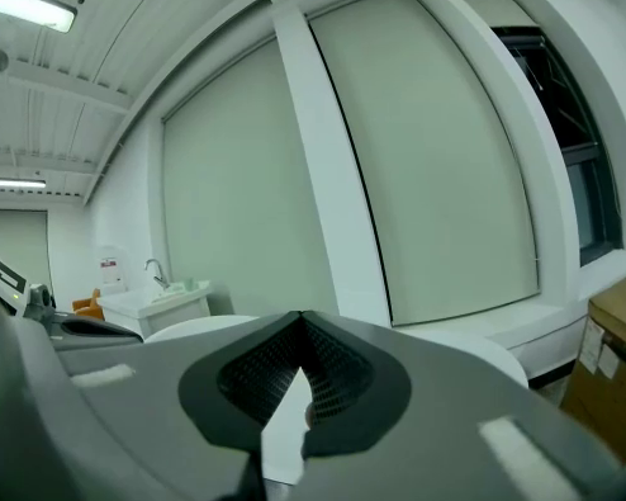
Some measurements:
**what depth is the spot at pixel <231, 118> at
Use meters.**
1.041 m

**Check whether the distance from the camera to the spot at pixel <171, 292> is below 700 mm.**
nope

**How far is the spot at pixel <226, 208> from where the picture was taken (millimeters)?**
1126 mm

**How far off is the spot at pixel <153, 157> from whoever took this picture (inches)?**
51.2 in

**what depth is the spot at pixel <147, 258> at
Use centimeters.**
134.8 cm

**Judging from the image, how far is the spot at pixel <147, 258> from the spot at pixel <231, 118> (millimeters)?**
1346 mm

